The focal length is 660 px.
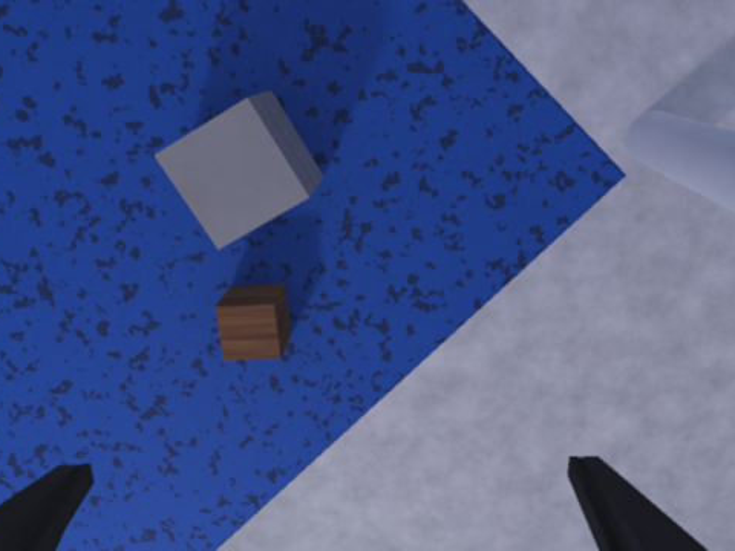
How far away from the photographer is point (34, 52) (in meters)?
0.400

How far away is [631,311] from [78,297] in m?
1.019

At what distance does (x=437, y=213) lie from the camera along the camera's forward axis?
414 mm

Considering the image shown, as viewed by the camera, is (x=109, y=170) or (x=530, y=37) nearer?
(x=109, y=170)

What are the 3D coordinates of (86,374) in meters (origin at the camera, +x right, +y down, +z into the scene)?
(-0.194, 0.068, 0.469)

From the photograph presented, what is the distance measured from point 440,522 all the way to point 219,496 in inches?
39.25

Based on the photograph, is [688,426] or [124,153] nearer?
[124,153]

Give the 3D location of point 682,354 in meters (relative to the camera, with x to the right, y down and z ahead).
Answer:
(0.594, 0.149, 1.228)

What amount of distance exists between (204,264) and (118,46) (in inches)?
5.46

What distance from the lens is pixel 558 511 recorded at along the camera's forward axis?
1.362m

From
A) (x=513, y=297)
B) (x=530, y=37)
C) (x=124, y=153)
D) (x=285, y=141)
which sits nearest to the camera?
(x=285, y=141)

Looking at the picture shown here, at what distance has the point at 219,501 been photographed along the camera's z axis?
49.7cm

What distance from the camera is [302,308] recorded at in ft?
1.449

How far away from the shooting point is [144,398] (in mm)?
472

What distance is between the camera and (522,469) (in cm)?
133.3

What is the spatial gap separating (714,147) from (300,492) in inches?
40.00

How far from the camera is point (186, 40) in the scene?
15.40 inches
